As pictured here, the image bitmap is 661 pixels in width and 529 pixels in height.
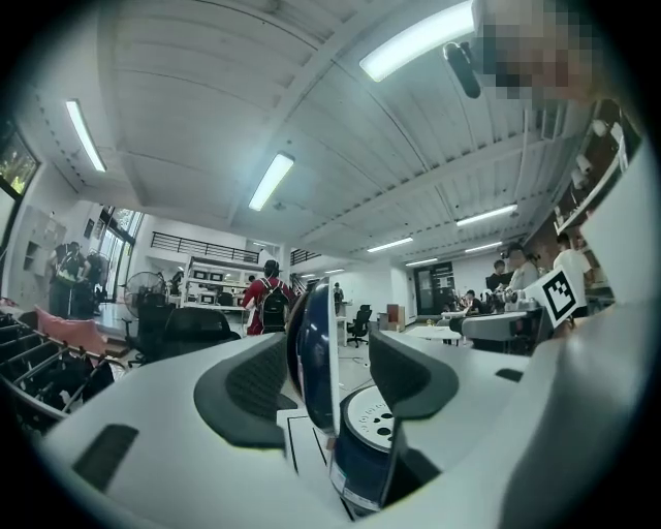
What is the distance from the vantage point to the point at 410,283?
505.1cm

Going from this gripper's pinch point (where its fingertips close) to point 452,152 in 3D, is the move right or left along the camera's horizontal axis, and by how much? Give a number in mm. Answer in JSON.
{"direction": "right", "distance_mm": 1560}

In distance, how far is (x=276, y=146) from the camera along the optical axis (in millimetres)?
1512

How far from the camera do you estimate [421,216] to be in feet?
9.833

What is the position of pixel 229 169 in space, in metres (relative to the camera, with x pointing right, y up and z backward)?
(-1.347, 1.220, -1.743)

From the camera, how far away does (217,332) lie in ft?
2.327

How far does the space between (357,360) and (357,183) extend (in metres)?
3.188

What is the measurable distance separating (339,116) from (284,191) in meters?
1.424

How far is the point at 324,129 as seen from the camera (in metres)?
1.346

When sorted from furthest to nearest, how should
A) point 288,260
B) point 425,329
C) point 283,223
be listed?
point 288,260, point 283,223, point 425,329

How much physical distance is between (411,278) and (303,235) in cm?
396.2

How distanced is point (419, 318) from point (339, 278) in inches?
128.87

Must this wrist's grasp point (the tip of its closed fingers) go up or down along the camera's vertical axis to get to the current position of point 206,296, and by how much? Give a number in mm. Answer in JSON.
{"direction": "down", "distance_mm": 598}

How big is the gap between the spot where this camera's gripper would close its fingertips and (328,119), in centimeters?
182.5

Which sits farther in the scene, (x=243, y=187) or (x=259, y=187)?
(x=243, y=187)

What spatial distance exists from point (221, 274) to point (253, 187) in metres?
1.649

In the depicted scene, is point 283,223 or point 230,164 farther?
point 283,223

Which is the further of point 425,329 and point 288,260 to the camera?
point 288,260

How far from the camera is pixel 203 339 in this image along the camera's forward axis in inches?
25.61

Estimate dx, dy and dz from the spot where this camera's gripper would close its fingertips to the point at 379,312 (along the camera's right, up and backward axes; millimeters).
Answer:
(1683, -1721, -4765)

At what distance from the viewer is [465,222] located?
2.392 meters

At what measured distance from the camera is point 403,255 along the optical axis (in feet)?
17.023

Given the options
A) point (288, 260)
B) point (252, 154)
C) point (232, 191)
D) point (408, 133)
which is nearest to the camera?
point (408, 133)

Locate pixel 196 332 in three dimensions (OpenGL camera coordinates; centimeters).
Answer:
(-69.0, -38.3, -62.6)

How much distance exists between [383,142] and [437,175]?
35.98 inches

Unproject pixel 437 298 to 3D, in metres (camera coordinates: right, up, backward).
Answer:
(3.668, -1.314, -4.546)

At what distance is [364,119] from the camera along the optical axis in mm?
1221
